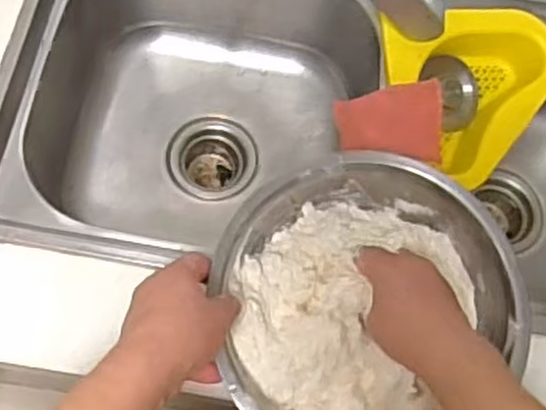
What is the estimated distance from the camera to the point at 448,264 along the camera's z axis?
653mm

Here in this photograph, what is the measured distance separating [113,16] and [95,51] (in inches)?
1.90

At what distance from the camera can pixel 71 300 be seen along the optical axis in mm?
664

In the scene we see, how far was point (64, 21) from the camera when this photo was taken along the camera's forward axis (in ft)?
2.51

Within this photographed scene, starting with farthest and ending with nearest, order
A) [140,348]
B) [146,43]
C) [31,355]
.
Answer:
[146,43], [31,355], [140,348]

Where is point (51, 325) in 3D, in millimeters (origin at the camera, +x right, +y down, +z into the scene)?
(-197, 105, 657)

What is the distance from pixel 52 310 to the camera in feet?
2.17

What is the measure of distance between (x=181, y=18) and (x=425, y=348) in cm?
56.0

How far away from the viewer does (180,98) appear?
0.94 metres

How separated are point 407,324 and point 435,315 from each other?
26mm

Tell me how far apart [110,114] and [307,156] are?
0.822 feet

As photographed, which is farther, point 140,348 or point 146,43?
point 146,43

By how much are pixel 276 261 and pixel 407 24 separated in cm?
27.6

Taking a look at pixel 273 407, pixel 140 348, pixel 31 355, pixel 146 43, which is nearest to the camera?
pixel 140 348

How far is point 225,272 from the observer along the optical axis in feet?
1.91

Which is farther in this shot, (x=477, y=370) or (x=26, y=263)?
(x=26, y=263)

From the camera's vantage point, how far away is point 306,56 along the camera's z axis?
3.058ft

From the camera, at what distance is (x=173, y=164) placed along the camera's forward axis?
2.994ft

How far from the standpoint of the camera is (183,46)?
0.93 meters

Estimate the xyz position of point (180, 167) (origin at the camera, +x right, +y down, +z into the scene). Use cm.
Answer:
(-11.7, -4.8, 91.5)

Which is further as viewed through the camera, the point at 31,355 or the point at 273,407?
the point at 31,355

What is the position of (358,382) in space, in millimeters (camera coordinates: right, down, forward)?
(70, 146, 630)

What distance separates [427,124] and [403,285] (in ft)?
0.78
